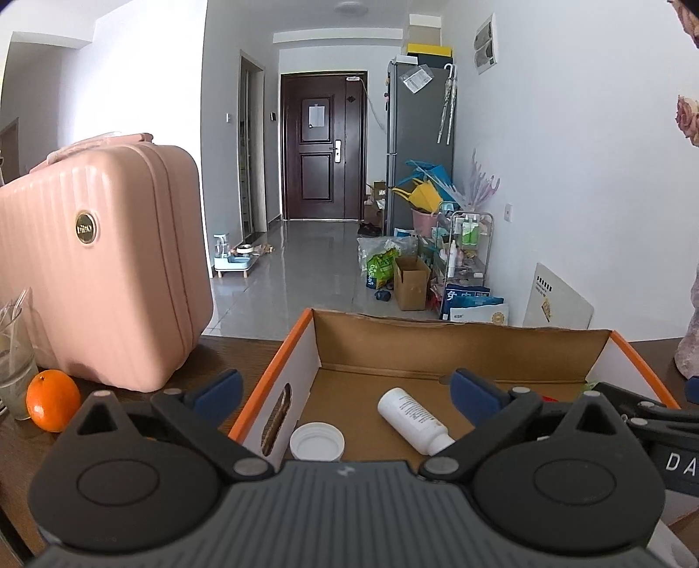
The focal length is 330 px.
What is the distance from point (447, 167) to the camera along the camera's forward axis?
2.60m

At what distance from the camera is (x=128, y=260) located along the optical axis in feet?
0.70

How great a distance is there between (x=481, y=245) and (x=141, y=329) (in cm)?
184.9

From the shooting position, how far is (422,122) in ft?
8.07

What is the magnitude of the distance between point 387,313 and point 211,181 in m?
1.79

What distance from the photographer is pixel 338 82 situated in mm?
3795

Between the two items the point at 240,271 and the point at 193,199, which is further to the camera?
the point at 240,271

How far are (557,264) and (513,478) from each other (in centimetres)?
128.5

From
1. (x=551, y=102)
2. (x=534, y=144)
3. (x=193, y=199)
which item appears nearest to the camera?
(x=193, y=199)

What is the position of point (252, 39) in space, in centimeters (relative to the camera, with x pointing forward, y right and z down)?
(272.0, -106.0, -280.1)

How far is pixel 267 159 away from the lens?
12.343ft

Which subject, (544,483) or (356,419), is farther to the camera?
(356,419)

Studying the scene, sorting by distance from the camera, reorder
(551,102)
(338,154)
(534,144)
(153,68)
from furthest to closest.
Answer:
1. (338,154)
2. (153,68)
3. (534,144)
4. (551,102)

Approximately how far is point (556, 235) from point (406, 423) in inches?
46.16

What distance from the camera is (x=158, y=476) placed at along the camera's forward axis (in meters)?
0.05

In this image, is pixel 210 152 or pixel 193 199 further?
pixel 210 152

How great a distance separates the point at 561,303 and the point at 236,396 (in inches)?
47.64

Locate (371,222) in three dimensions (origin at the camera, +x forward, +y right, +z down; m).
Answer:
(4.075, 0.301, -0.873)

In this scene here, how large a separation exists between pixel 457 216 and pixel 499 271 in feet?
1.24

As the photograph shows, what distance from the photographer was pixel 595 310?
2.682 ft

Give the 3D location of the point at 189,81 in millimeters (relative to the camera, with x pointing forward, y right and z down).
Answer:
(1931, -1222, -1623)

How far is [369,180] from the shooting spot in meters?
4.33

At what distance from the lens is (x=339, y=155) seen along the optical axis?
4.23 meters
